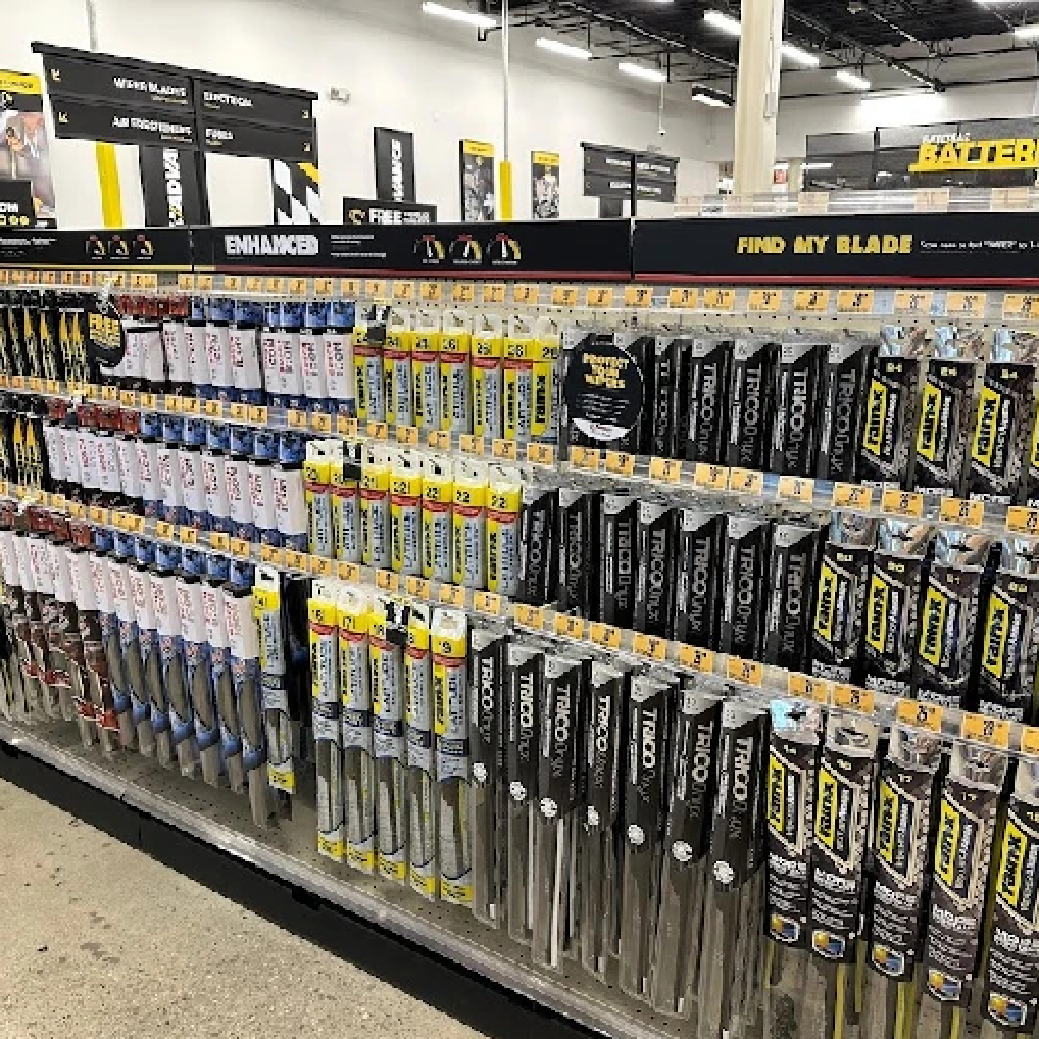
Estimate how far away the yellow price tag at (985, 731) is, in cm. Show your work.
Endpoints: (961, 725), (1010, 737)
Physical size ≈ 9.1 cm
Size in the image = √((1010 - 961)² + (737 - 725)²) = 50 px
Focal length ≈ 970 px
Distance = focal length × physical size / size in the image = 970 × 9.1 / 50 = 176.5 cm
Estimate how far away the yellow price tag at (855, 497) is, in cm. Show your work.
Endpoints: (832, 495), (873, 499)
Physical size ≈ 7.8 cm
Size in the image = √((873 - 832)² + (499 - 495)²) = 41 px
Distance = focal length × physical size / size in the image = 970 × 7.8 / 41 = 184.5 cm
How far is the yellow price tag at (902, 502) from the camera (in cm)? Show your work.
Endpoints: (881, 499), (923, 507)
Physical size ≈ 7.9 cm
Size in the image = √((923 - 881)² + (507 - 499)²) = 43 px
Distance = focal length × physical size / size in the image = 970 × 7.9 / 43 = 178.2 cm
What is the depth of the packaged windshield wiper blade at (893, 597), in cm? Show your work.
Endpoints: (906, 521), (881, 692)
Physical size ≈ 32.9 cm
Size in the image = √((906 - 881)² + (692 - 521)²) = 173 px
Distance = focal length × physical size / size in the image = 970 × 32.9 / 173 = 184.5 cm
